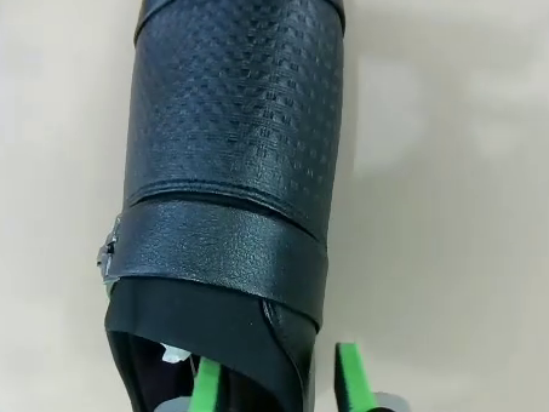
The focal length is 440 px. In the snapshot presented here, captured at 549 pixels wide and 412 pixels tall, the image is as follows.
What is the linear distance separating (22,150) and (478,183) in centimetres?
23.7

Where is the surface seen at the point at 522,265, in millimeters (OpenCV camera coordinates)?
(115, 26, 181)

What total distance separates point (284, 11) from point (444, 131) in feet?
0.275

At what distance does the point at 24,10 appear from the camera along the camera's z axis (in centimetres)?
19.7

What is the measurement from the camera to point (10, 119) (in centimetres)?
21.9

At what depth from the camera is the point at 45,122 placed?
21.4 centimetres

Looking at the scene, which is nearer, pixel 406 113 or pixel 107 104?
pixel 406 113

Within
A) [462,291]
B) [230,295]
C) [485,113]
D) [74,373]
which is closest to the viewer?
[230,295]

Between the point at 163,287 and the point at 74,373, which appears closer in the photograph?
the point at 163,287

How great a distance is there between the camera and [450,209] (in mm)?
182

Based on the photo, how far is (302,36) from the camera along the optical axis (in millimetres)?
136

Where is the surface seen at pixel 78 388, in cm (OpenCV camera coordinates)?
(-14.0, 12.6, 27.1)

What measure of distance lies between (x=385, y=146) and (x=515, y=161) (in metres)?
0.058

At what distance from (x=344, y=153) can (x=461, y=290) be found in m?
0.084

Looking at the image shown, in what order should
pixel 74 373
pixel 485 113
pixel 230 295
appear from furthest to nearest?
1. pixel 74 373
2. pixel 485 113
3. pixel 230 295

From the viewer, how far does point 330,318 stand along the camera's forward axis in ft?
0.689

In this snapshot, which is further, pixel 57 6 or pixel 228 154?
pixel 57 6

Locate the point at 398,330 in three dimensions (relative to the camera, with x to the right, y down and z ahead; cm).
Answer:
(6.1, 6.0, 20.4)

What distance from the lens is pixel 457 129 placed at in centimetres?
17.2

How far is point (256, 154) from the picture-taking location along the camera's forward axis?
0.126 meters

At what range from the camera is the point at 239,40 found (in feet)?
0.433

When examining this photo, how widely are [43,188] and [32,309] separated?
0.090 meters

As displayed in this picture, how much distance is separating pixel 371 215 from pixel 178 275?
103 mm
